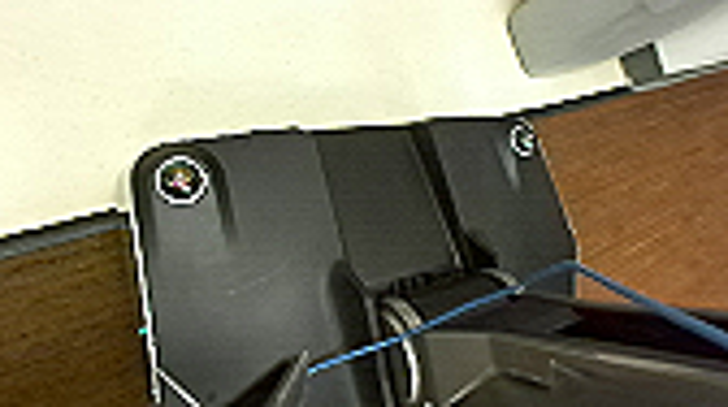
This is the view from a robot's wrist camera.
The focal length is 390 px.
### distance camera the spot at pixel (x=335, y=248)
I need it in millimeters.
Approximately 487 millimeters.

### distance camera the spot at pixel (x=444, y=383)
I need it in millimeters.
Approximately 381 millimeters.

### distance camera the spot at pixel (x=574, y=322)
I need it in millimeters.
Approximately 360 millimeters.

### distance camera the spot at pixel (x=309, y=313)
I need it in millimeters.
Approximately 453 millimeters.

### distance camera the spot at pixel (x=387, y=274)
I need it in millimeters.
Approximately 533 millimeters.

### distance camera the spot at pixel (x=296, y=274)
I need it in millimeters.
Approximately 463 millimeters.

